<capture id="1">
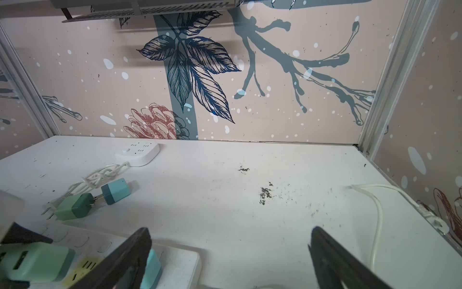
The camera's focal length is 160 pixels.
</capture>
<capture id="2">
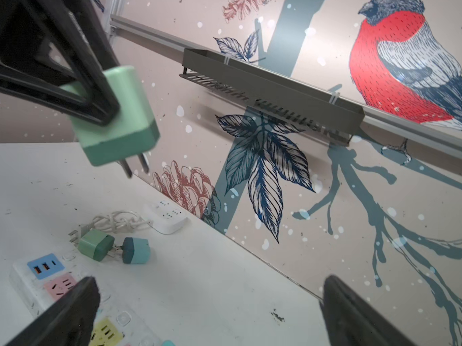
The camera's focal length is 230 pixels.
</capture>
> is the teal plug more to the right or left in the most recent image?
left
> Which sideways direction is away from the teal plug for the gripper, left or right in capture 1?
right
